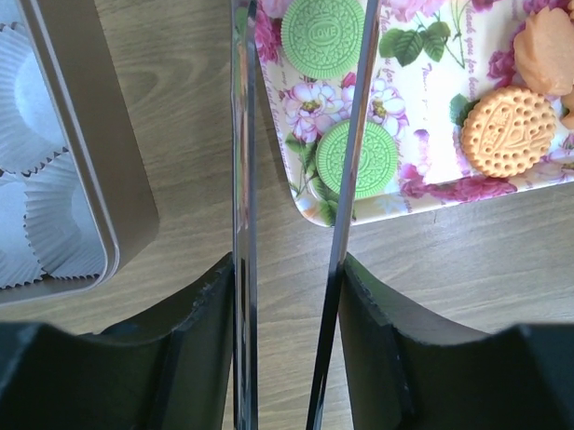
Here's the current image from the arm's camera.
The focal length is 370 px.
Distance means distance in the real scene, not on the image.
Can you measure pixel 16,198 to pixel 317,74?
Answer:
Roughly 7.2 inches.
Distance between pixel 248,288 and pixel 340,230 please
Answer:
~1.4 inches
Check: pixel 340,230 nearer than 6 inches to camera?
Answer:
Yes
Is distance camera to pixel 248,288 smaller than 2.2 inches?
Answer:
No
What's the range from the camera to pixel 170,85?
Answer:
Maybe 8.1 inches.
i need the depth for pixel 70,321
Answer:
9.9 inches, roughly.
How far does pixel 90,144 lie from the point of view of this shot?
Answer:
6.7 inches or so.
